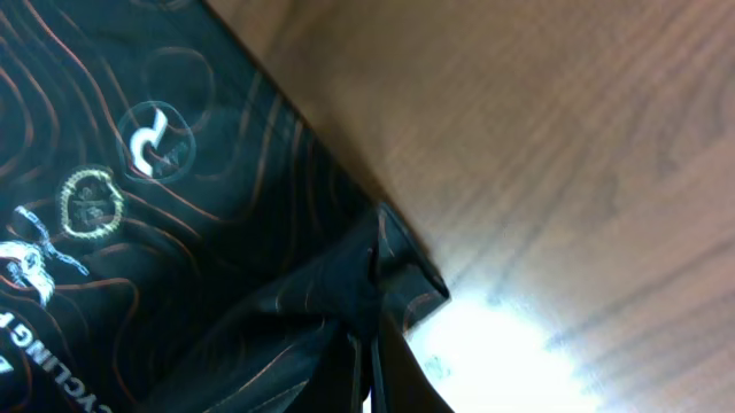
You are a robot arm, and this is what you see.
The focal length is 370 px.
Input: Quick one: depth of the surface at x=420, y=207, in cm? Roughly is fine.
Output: about 20 cm
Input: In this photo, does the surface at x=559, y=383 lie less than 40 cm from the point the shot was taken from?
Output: yes
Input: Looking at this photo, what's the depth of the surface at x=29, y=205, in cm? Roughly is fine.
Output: about 21 cm
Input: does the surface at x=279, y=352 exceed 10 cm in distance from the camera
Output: yes
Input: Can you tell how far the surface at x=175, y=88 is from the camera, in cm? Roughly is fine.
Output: about 20 cm
